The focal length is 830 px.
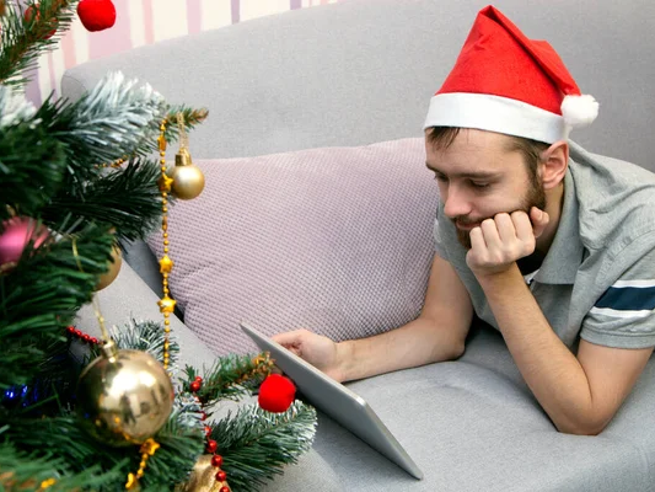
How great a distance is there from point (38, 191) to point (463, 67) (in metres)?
0.86

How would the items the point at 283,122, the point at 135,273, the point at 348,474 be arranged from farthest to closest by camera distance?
1. the point at 283,122
2. the point at 135,273
3. the point at 348,474

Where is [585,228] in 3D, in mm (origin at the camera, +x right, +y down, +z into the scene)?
(405, -28, 1307)

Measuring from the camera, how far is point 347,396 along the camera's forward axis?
0.98m

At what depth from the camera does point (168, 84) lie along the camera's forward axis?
155 cm

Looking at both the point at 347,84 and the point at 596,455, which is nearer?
the point at 596,455

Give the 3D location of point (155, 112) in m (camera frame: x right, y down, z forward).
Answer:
(-0.14, -0.11, 0.66)

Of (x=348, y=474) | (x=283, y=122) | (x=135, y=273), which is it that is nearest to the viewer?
(x=348, y=474)

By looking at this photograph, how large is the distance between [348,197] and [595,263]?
450 millimetres

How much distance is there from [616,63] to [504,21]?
902 millimetres

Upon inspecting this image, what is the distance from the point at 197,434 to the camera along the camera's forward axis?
723 millimetres

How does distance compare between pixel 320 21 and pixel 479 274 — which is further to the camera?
pixel 320 21

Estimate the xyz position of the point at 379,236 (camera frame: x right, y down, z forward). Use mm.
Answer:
(94, -17, 1509)

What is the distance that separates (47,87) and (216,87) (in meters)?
0.38

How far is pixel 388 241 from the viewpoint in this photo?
152cm

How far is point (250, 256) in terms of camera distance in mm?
1410

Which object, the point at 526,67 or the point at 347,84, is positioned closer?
the point at 526,67

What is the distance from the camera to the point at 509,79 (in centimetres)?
126

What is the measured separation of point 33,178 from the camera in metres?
0.57

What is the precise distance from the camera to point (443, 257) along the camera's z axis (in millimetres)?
1516

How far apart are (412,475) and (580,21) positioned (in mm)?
1327

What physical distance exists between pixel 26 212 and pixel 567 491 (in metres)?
0.85

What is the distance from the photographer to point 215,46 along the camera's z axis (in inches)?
63.8
